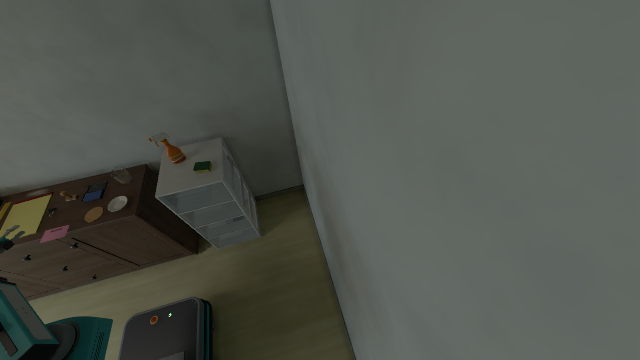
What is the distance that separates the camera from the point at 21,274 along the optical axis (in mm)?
1494

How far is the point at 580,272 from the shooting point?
10.7 cm

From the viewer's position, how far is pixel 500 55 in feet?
0.386

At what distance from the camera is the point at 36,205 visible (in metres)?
1.404

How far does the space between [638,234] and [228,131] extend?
171.1 cm

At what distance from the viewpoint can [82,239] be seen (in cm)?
140.6

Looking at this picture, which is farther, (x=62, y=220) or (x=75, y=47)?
(x=62, y=220)

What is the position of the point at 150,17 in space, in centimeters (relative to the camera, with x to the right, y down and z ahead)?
(-75.2, -72.1, 100.9)

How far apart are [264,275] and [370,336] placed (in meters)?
1.335

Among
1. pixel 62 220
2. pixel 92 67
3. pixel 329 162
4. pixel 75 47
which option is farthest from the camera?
pixel 62 220

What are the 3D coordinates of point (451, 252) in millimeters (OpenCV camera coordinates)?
(116, 64, 200)

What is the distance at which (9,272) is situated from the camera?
4.743 ft

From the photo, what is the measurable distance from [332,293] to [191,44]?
1.835 metres

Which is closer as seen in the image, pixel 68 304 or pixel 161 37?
pixel 161 37

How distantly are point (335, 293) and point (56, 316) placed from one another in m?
2.173

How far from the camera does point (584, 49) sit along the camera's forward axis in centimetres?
8.7

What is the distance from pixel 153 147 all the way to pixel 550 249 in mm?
1875

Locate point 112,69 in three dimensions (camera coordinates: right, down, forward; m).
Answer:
(-1.020, -0.543, 1.118)

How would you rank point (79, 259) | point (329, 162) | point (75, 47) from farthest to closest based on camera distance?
point (79, 259) → point (75, 47) → point (329, 162)

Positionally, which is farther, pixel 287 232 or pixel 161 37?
pixel 287 232

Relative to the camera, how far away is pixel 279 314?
5.583 feet

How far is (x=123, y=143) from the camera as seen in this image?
1432 millimetres

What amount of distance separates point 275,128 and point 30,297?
228.9 centimetres
